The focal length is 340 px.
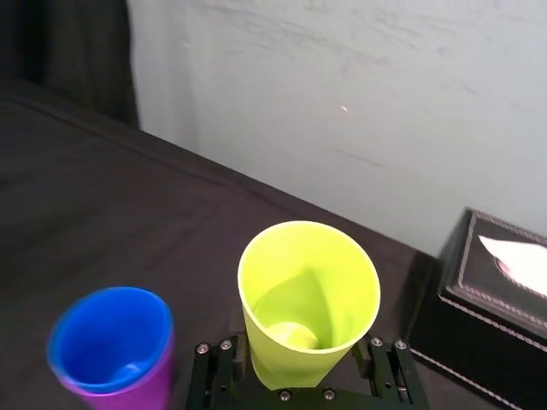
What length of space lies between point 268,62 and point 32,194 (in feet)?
1.59

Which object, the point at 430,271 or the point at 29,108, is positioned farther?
the point at 29,108

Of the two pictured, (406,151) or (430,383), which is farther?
(406,151)

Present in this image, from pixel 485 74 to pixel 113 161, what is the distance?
57.3 cm

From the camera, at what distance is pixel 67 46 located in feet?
2.40

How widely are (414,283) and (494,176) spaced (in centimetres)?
31.8

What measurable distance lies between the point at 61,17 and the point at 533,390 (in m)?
0.96

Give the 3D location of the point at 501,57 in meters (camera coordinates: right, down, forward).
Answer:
(0.326, -0.222, 0.484)

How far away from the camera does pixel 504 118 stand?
0.52m

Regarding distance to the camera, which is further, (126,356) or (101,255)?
(101,255)

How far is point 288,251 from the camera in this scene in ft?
0.55

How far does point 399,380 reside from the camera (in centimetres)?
13.9

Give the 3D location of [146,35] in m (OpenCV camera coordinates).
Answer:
(-0.321, -0.431, 0.821)

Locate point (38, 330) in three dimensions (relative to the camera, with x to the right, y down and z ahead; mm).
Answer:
(-204, 103, 285)

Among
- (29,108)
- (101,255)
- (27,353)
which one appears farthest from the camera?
(29,108)

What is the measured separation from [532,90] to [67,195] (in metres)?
0.66

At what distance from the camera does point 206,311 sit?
1.050 ft

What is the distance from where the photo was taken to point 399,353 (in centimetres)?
14.6

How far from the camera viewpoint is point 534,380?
9.73 inches

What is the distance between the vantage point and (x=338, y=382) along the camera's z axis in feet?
0.92

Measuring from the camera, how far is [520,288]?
0.845 ft

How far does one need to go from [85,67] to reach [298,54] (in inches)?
19.29

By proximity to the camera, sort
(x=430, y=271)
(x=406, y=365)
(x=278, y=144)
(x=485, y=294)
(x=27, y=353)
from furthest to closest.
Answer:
(x=278, y=144) > (x=430, y=271) > (x=27, y=353) > (x=485, y=294) > (x=406, y=365)
